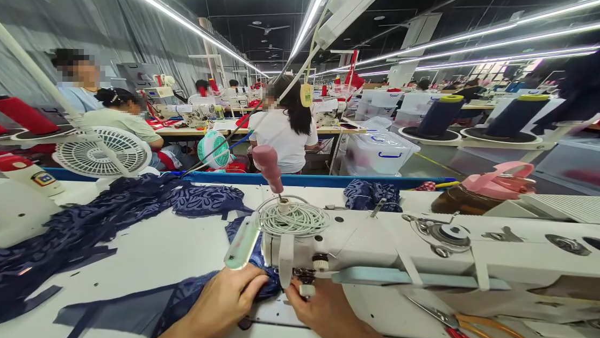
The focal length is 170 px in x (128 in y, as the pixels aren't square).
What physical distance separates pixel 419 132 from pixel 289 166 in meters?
0.736

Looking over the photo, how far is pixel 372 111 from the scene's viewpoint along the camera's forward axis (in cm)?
427.6

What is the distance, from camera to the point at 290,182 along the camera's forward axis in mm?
691

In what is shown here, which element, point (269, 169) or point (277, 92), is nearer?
point (269, 169)

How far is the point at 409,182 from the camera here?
2.528ft

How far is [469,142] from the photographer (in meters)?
0.485

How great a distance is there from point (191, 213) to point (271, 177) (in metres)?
0.441

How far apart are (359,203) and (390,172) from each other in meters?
1.300

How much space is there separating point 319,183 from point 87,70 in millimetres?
1920

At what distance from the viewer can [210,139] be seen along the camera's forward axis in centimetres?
102.3

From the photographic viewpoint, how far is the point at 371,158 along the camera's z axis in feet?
4.904

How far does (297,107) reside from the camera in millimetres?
923

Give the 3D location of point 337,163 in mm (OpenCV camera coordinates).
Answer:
(447, -98, 2215)

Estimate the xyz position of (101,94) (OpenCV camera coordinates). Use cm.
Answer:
(-119.2, -59.9, 84.7)

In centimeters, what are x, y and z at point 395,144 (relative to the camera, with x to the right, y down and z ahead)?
(70.2, -24.3, 141.0)

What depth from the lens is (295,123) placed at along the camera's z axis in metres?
0.936

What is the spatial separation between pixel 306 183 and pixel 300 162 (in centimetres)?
45.0

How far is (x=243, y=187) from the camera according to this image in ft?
1.885

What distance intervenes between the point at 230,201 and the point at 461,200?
2.079 ft
